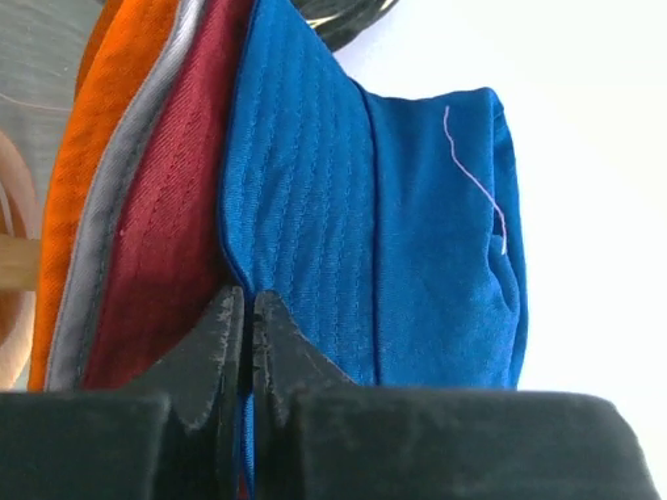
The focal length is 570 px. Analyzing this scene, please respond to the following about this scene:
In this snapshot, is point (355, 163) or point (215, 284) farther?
point (355, 163)

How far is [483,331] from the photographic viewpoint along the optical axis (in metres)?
0.182

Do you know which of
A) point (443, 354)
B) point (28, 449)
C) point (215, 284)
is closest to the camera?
point (28, 449)

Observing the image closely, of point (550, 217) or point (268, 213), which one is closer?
point (268, 213)

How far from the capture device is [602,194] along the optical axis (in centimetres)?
87.2

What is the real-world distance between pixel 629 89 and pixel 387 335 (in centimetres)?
82.6

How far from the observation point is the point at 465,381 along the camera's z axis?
17.9cm

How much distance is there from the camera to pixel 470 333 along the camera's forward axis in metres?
0.180

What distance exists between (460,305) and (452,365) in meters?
0.018

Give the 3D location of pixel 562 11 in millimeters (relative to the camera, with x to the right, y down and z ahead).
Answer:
(316, -335, 830)

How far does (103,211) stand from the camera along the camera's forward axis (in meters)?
0.127

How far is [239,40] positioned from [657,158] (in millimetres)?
856

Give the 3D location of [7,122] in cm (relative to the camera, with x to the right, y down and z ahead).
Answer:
(-19.7, -7.7, 31.5)

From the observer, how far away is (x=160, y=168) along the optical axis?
131mm

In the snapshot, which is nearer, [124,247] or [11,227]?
[124,247]

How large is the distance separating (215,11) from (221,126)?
34 millimetres

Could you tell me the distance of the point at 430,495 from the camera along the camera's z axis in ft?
0.106

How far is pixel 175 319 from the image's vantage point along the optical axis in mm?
132

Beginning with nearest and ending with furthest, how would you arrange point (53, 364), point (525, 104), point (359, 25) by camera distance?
1. point (53, 364)
2. point (359, 25)
3. point (525, 104)

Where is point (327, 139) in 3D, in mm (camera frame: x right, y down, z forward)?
(-2, -32, 167)

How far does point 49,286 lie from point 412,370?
10.3 centimetres

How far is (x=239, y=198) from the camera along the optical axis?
0.141 m

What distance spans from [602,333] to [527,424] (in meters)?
0.955
